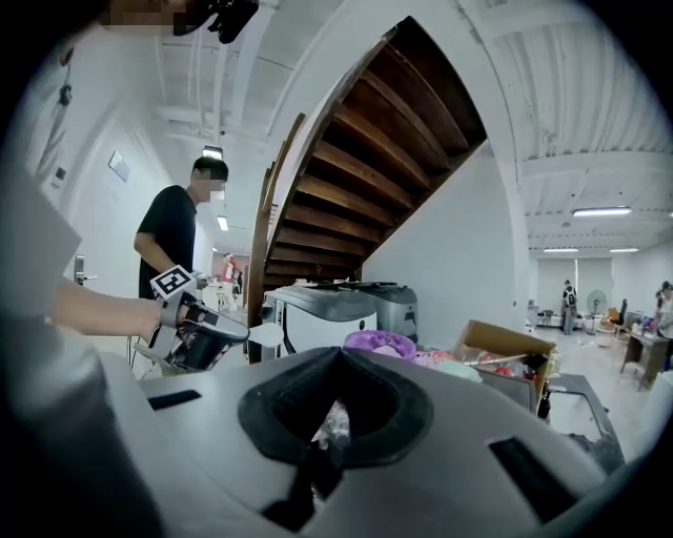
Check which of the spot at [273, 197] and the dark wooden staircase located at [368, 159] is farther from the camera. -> the spot at [273, 197]
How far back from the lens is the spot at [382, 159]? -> 107.4 cm
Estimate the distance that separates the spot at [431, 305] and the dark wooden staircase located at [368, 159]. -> 141.7 cm
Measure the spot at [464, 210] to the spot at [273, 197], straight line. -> 190.2 cm
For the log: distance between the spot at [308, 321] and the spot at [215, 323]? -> 49.6 cm
